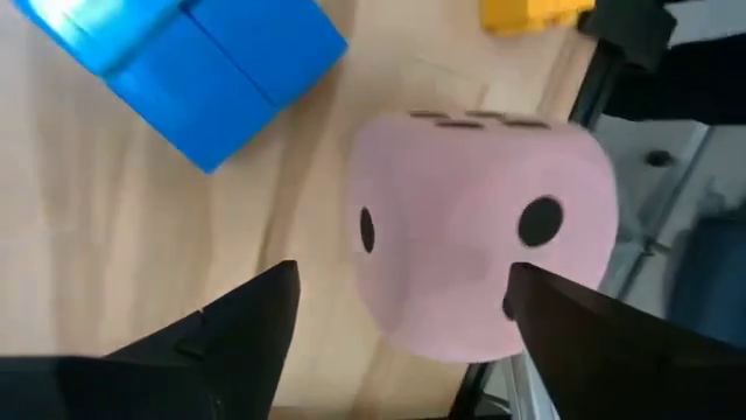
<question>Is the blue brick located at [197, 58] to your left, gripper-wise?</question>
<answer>yes</answer>
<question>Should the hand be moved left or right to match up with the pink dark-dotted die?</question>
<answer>right</answer>
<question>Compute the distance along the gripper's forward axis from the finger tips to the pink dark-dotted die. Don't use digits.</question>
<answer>eleven millimetres</answer>
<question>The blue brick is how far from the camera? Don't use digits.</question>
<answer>one hundred fifteen millimetres</answer>
